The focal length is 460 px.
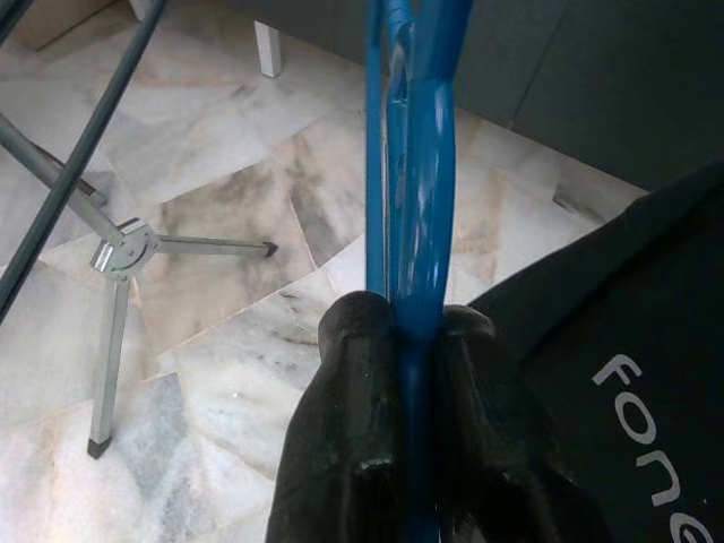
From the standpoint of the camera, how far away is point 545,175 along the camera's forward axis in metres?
1.099

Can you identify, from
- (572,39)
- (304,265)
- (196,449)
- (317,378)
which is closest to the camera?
(317,378)

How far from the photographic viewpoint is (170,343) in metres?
0.855

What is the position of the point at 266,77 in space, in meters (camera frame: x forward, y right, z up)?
(1.202, -0.267, 0.502)

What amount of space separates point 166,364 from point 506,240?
72.8 cm

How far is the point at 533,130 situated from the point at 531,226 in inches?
10.04

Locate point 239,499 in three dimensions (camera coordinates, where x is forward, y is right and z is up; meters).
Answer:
(0.743, -0.209, -0.372)

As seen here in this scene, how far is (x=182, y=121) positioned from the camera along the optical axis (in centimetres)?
111.0

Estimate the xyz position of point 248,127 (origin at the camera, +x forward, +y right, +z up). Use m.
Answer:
(1.116, -0.291, 0.345)

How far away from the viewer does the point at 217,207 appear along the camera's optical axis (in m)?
1.001

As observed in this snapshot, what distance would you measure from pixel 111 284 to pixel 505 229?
771mm

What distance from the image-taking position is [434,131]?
7.5 centimetres

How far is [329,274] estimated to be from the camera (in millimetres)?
945

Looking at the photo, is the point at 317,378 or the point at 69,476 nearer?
the point at 317,378

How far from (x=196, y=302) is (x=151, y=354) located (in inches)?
4.88

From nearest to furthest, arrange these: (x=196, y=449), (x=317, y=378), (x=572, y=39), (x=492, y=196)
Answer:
(x=317, y=378)
(x=572, y=39)
(x=196, y=449)
(x=492, y=196)

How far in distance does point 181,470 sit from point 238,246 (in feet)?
1.278

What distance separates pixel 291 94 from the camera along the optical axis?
1.179m

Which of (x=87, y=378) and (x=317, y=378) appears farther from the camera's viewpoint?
(x=87, y=378)

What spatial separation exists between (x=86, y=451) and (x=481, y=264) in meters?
0.802

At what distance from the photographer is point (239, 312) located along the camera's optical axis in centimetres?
89.3

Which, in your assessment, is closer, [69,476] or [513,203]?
[69,476]

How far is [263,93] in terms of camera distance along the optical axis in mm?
1174
